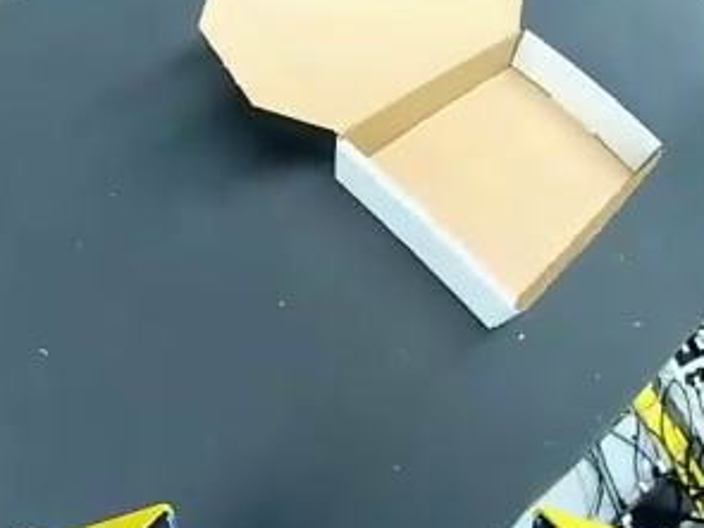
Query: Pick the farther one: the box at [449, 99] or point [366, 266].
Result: The box at [449, 99].
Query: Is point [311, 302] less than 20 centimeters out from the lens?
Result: No
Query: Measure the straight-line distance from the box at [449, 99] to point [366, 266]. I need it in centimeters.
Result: It's about 15 centimeters.
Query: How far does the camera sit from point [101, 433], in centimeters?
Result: It's roughly 25 centimeters from the lens.
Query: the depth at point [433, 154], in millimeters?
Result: Point [433, 154] sits about 337 millimeters away.
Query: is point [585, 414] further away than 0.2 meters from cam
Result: Yes
